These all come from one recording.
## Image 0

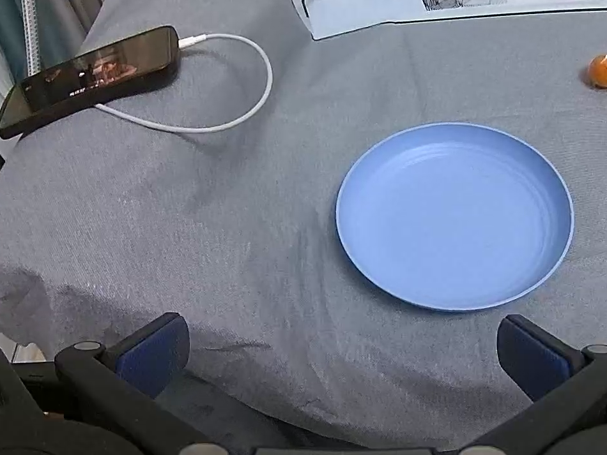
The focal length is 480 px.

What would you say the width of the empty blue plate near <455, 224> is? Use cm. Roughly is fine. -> 20
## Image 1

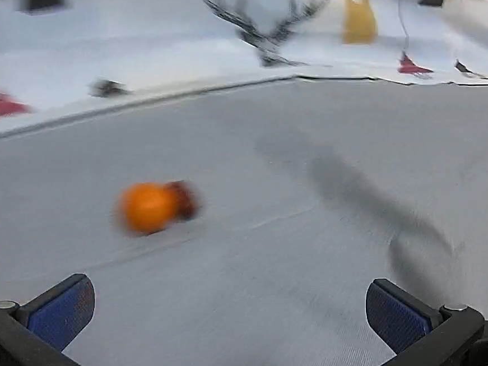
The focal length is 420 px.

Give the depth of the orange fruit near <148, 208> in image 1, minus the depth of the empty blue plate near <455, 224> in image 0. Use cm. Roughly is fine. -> -11
